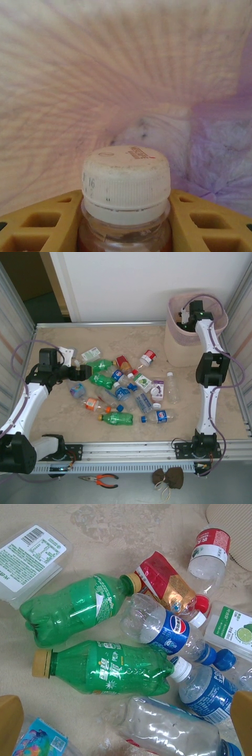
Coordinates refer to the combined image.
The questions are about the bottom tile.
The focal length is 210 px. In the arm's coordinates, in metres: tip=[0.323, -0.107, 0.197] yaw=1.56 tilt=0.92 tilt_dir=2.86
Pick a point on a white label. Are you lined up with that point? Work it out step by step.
White label: at (17, 562)
Where the gripper would land if it went straight down: (72, 711)
Gap right in the image ~ -0.088 m
Gap up in the image ~ 0.161 m
Image right, in the arm's axes = (cos(yaw), sin(yaw)) = (cos(1.56), sin(1.56)) = (0.011, 1.000)
Image up, in the arm's axes = (-sin(yaw), cos(yaw)) = (-1.000, 0.011)
Move = gap right * image right + gap up * image up = -0.088 * (0.011, 1.000) + 0.161 * (-1.000, 0.011) = (-0.162, -0.086) m
Target = tip + move = (0.323, -0.107) + (-0.162, -0.086) = (0.161, -0.193) m
Length of the move = sqrt((-0.162)**2 + (-0.086)**2) = 0.183 m
Lined up (within 0.02 m)? 0.183 >= 0.02, so no
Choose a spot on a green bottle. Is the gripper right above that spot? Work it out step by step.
Green bottle: at (109, 668)
Where the gripper would land if it went straight down: (72, 711)
Gap right in the image ~ 0.027 m
Gap up in the image ~ 0.040 m
Image right, in the arm's axes = (cos(yaw), sin(yaw)) = (cos(1.56), sin(1.56)) = (0.011, 1.000)
Image up, in the arm's axes = (-sin(yaw), cos(yaw)) = (-1.000, 0.011)
Move = gap right * image right + gap up * image up = 0.027 * (0.011, 1.000) + 0.040 * (-1.000, 0.011) = (-0.040, 0.027) m
Target = tip + move = (0.323, -0.107) + (-0.040, 0.027) = (0.283, -0.080) m
Length of the move = sqrt((-0.040)**2 + 0.027**2) = 0.048 m
Lined up (within 0.02 m)? 0.048 >= 0.02, so no
